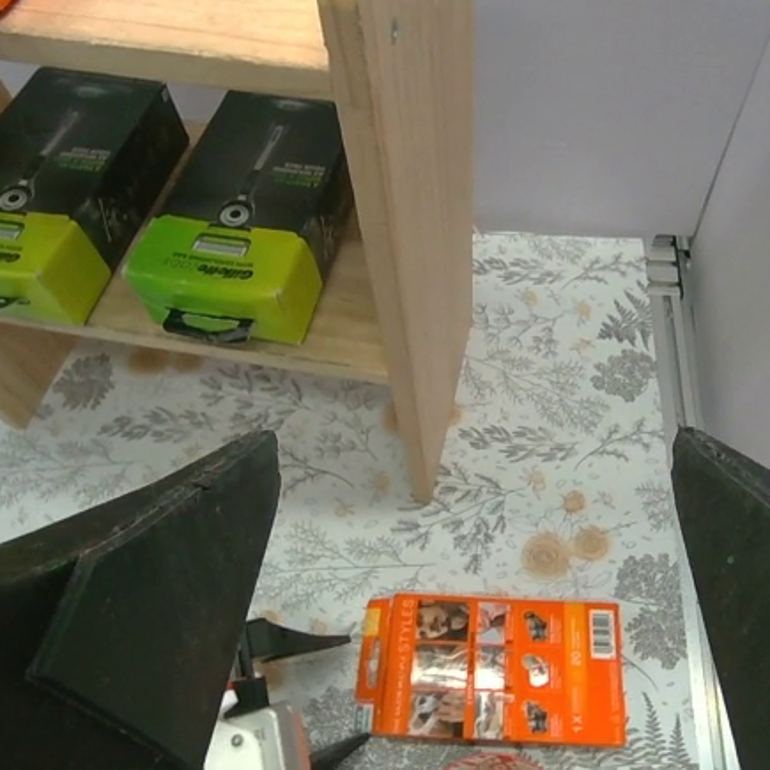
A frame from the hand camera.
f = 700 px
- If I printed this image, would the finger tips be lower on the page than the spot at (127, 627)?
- No.
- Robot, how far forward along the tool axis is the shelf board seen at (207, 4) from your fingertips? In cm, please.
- Projected onto the approach axis, the distance from the fingertips to the shelf board seen at (207, 4) comes to 19.4 centimetres.
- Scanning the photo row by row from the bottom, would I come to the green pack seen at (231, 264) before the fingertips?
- No.
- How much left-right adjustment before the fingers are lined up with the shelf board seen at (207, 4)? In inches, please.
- Taken left-right from the claw, the shelf board seen at (207, 4) is located 4.2 inches to the left.
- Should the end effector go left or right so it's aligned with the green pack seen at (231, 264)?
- Horizontally, the green pack seen at (231, 264) is offset from the gripper to the left.
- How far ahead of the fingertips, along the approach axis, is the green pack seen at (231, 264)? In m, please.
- Ignoring sideways offset, the green pack seen at (231, 264) is ahead of the fingertips along the approach axis by 0.220 metres.
